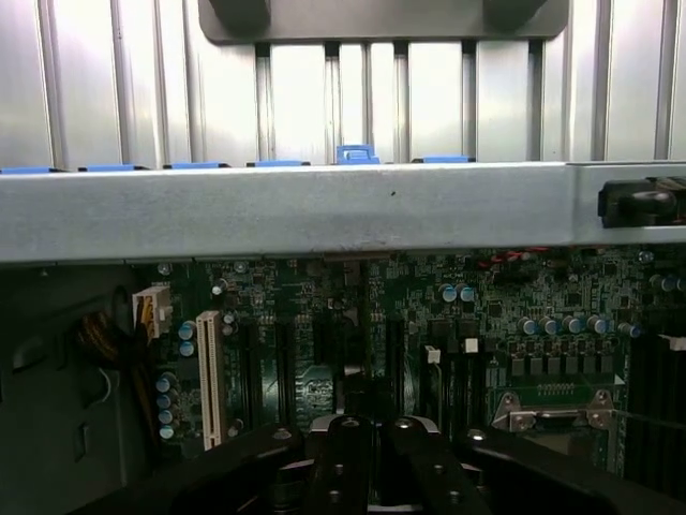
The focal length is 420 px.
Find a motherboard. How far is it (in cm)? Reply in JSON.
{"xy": [510, 340], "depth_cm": 24.1}
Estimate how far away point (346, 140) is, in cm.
24.6
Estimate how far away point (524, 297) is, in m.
0.239
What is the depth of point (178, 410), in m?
0.238
